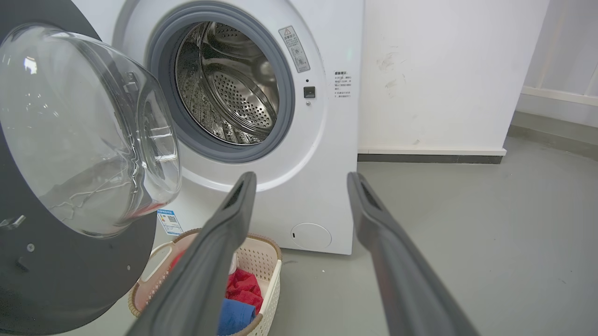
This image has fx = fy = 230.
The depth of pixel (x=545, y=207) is seventy-seven centimetres.
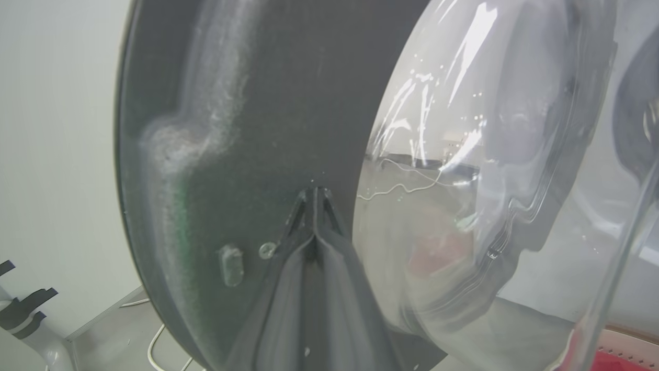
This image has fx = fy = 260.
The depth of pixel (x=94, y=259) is sixty-four centimetres.
